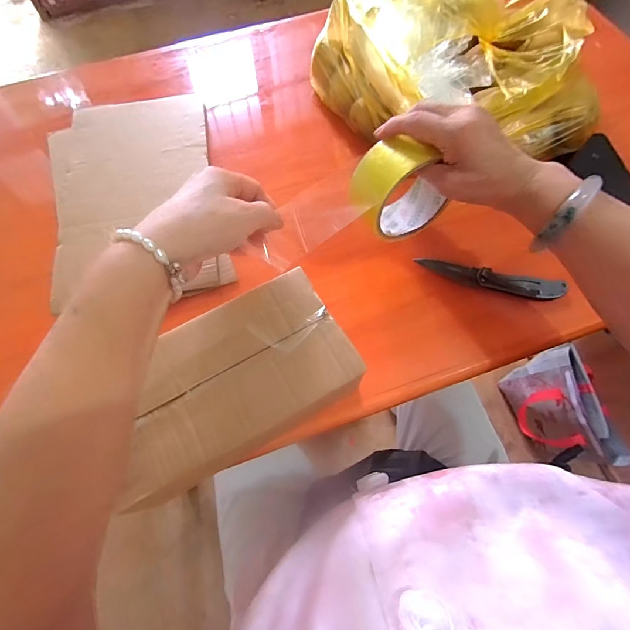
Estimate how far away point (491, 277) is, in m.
0.389
